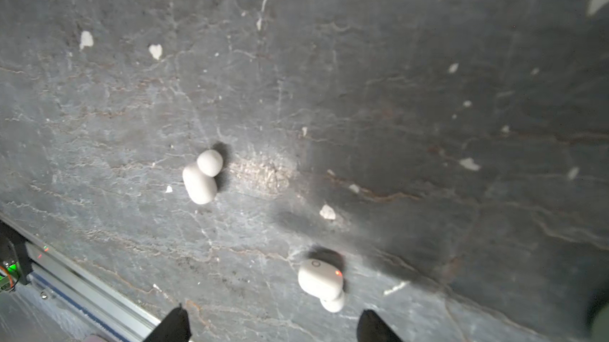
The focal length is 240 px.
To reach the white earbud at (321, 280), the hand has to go right.
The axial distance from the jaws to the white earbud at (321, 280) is 1.9 centimeters.
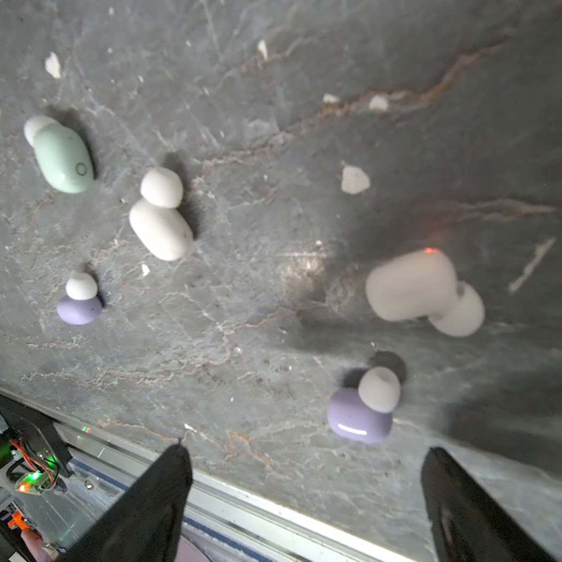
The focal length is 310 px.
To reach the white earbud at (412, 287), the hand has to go right.
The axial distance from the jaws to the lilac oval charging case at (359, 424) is 0.8 centimeters.
